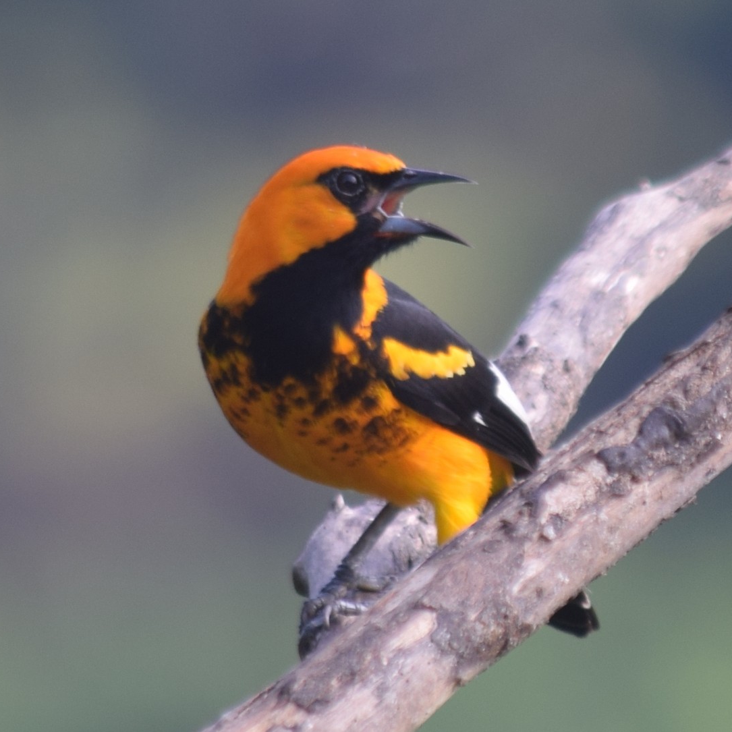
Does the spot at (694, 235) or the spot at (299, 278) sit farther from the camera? The spot at (694, 235)
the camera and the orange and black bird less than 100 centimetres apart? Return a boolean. True
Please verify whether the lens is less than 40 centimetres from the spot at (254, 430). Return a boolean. False
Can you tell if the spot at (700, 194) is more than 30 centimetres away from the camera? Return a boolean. True
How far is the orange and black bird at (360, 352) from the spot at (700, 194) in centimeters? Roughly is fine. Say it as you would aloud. Seventeen centimetres
